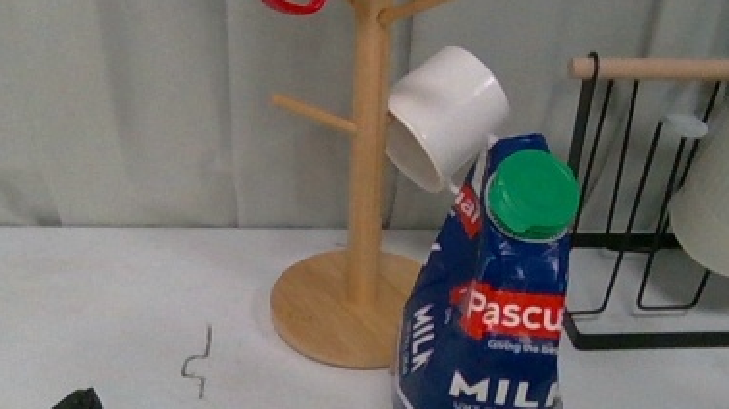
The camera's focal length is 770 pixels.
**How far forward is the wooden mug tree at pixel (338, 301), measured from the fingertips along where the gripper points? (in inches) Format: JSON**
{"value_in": 14.0}

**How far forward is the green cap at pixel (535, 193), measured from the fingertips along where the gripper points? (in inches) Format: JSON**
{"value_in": 6.2}

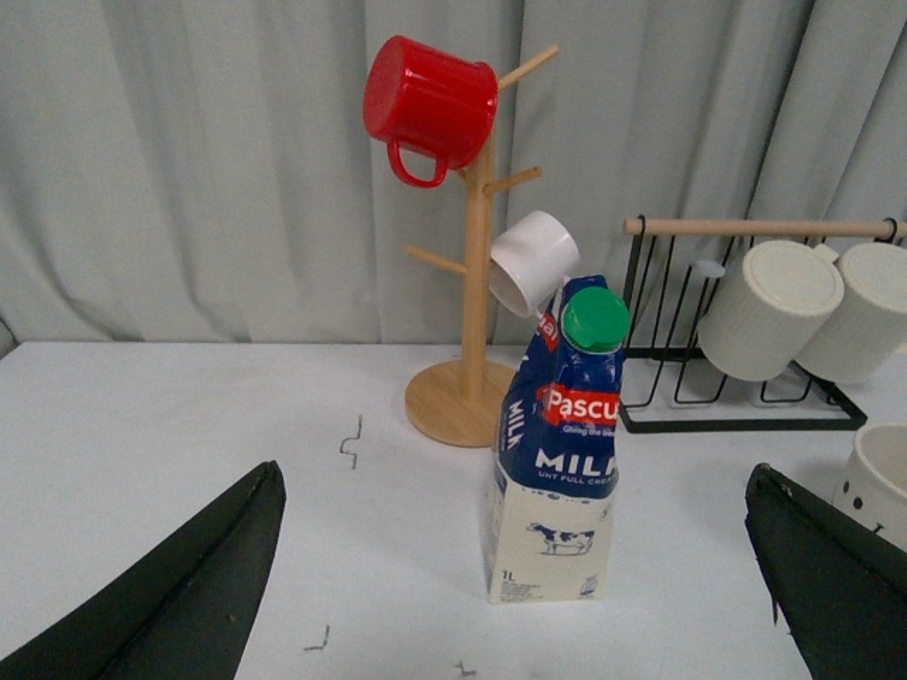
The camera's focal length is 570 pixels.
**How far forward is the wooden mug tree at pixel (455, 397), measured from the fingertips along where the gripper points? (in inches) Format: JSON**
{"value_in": 14.1}

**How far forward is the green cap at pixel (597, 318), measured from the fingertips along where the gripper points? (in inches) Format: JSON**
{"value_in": 6.3}

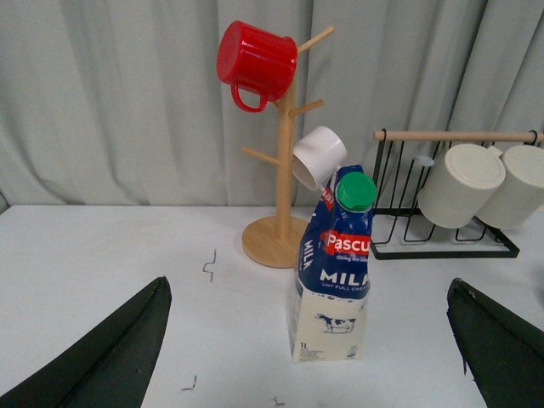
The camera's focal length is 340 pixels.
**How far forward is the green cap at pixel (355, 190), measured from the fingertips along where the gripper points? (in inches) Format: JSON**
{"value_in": 6.3}

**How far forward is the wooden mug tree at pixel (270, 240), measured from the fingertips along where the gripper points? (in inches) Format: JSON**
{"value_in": 13.8}

